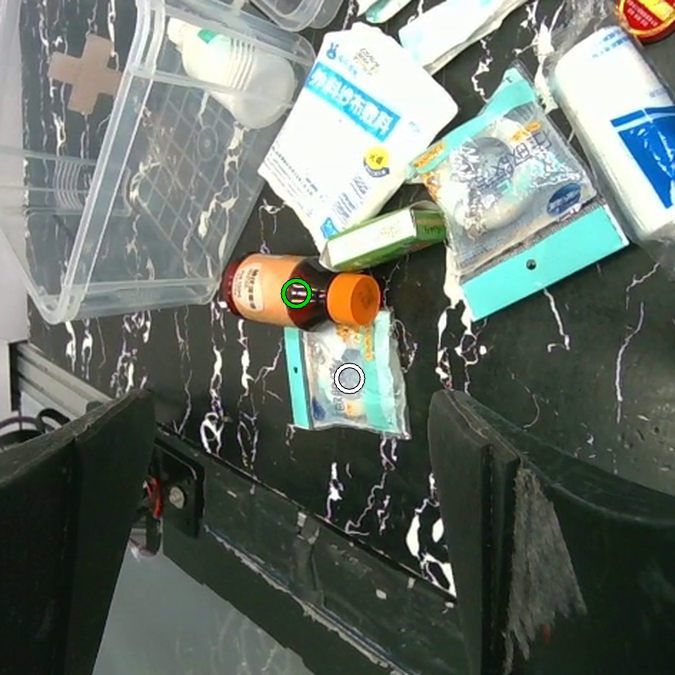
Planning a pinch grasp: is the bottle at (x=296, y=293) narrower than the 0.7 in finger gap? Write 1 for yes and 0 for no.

0

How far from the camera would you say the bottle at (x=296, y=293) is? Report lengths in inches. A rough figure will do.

13 in

